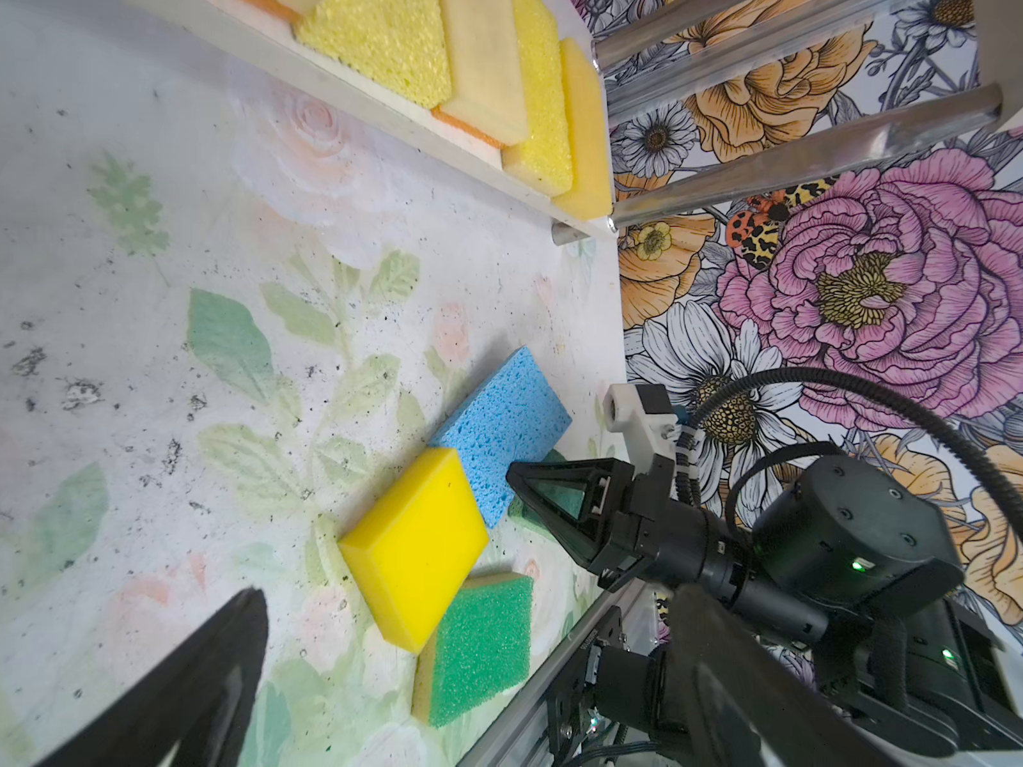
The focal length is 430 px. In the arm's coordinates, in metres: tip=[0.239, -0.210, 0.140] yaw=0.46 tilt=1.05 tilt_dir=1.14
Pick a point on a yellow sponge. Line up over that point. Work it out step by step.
Yellow sponge: at (412, 550)
Spot straight below the gripper: (202, 527)
Error right in the image ≈ 0.097 m
Error up in the image ≈ -0.026 m
Image right, in the arm's axes = (cos(yaw), sin(yaw)) = (cos(0.46), sin(0.46)) = (0.896, 0.444)
Image up, in the arm's axes = (-sin(yaw), cos(yaw)) = (-0.444, 0.896)
Move = error right × image right + error up × image up = 0.097 × (0.896, 0.444) + (-0.026) × (-0.444, 0.896) = (0.098, 0.020) m
New position = tip + move = (0.239, -0.210) + (0.098, 0.020) = (0.337, -0.190) m
Distance to move = √(0.098² + 0.020²) = 0.100 m
Lined up before the move (within 0.02 m)? 0.100 ≥ 0.02, so no
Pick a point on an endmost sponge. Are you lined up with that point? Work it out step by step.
Endmost sponge: at (586, 201)
Spot straight below the gripper: (202, 527)
Error right in the image ≈ 0.234 m
Error up in the image ≈ 0.202 m
Image right, in the arm's axes = (cos(yaw), sin(yaw)) = (cos(0.46), sin(0.46)) = (0.896, 0.444)
Image up, in the arm's axes = (-sin(yaw), cos(yaw)) = (-0.444, 0.896)
Move = error right × image right + error up × image up = 0.234 × (0.896, 0.444) + 0.202 × (-0.444, 0.896) = (0.120, 0.285) m
New position = tip + move = (0.239, -0.210) + (0.120, 0.285) = (0.359, 0.075) m
Distance to move = √(0.120² + 0.285²) = 0.309 m
Lined up (within 0.02 m)? 0.309 ≥ 0.02, so no
